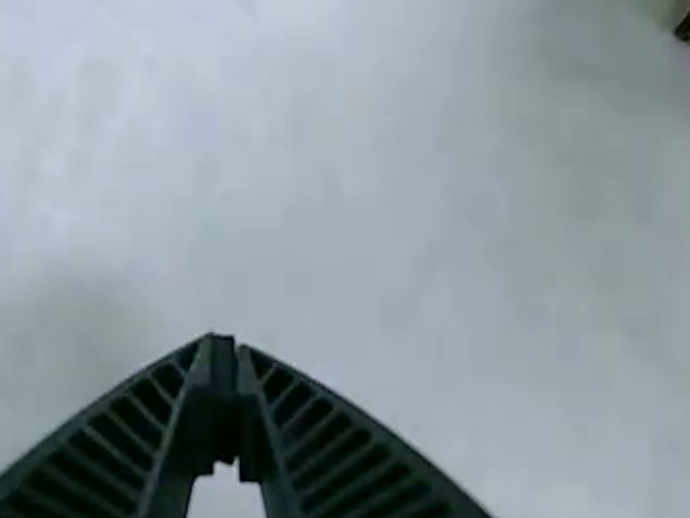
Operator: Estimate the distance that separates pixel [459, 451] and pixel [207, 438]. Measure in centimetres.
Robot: 6.4cm.
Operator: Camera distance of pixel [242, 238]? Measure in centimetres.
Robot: 17.7cm.
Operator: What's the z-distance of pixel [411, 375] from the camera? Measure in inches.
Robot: 6.7in.
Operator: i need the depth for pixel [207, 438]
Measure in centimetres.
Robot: 11.9cm.
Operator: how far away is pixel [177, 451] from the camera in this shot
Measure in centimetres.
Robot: 10.9cm.
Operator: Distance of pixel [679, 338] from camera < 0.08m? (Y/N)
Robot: N.
